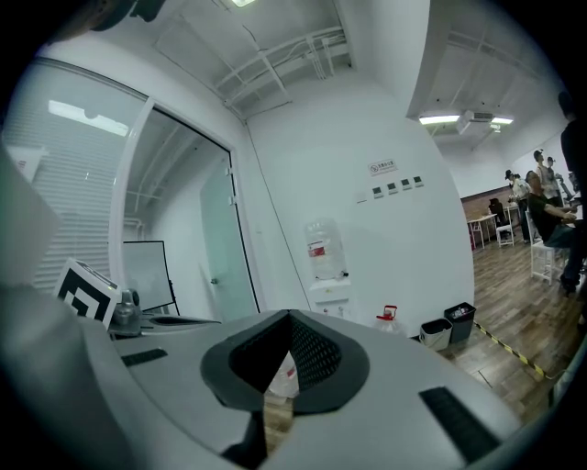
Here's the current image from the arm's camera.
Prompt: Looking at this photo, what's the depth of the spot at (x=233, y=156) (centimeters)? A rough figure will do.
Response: 129 centimeters

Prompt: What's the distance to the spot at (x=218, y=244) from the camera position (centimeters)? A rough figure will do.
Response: 148 centimeters

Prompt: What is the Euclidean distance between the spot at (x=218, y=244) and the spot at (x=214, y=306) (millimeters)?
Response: 926 millimeters

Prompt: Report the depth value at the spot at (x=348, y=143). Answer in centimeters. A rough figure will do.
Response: 115 centimeters

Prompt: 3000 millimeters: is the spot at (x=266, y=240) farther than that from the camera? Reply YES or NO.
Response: NO

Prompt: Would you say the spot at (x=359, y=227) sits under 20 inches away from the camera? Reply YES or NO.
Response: NO

